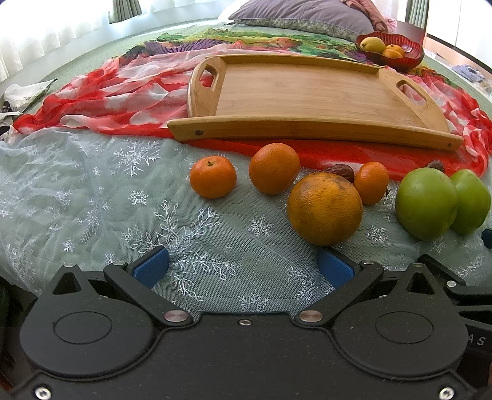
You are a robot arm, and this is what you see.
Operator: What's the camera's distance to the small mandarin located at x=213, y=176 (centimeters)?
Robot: I'd estimate 16.4 centimeters.
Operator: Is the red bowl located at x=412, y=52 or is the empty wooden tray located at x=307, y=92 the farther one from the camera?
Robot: the red bowl
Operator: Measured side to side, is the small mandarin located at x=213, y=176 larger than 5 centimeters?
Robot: No.
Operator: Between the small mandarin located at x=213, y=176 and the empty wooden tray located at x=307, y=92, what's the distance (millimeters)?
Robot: It comes to 208 millimeters.
